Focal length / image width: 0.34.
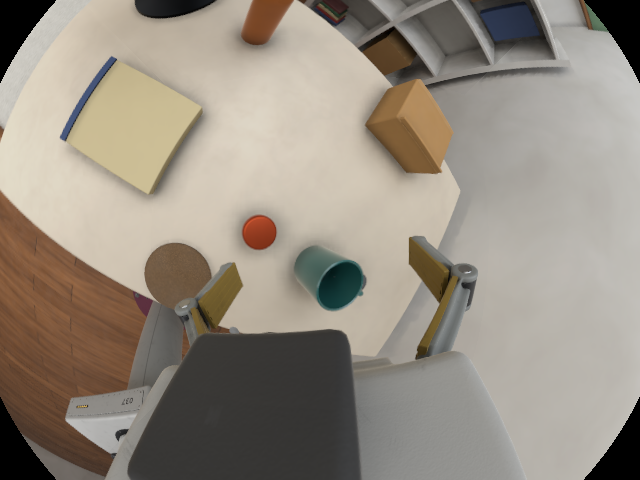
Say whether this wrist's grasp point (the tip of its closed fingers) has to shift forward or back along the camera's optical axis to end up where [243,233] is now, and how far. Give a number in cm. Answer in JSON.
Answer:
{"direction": "forward", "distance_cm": 11.9}

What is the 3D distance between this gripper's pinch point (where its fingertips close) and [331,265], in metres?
0.129

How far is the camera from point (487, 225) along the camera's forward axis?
1.792 ft

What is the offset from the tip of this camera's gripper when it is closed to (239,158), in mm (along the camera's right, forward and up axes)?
(-122, 120, 141)

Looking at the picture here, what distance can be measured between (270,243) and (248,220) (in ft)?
0.157

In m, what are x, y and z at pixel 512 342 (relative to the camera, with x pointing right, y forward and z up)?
(0.497, 0.349, -0.264)

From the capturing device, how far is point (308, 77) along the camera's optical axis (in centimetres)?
30.1

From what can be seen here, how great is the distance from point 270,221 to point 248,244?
0.151 ft

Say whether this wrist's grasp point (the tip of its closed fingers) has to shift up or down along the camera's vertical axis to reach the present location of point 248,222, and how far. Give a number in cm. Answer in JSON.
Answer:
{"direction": "up", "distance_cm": 4.4}

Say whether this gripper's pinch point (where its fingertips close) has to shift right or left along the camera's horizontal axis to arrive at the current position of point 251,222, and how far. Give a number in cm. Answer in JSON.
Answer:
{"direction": "left", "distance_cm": 9.7}

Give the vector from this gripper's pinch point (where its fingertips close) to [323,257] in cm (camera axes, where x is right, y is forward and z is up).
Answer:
(0.4, 15.5, -0.8)

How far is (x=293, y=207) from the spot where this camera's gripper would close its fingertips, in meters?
0.200

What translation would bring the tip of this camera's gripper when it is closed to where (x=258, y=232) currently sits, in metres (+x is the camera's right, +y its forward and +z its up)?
(-0.089, 0.128, 0.030)

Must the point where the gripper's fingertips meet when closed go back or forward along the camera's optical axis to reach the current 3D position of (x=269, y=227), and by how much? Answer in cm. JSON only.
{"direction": "forward", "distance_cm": 13.4}

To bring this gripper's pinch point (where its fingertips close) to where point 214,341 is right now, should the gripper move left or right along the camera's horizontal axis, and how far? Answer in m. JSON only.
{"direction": "left", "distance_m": 0.021}

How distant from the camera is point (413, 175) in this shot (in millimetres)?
474

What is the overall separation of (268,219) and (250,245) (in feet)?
0.150

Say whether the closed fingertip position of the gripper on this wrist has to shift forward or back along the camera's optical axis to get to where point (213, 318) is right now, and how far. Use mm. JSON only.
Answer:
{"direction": "back", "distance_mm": 45}

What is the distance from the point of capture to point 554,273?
0.318 metres

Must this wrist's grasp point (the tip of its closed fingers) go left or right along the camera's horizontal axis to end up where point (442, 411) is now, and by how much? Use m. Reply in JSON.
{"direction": "right", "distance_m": 0.024}
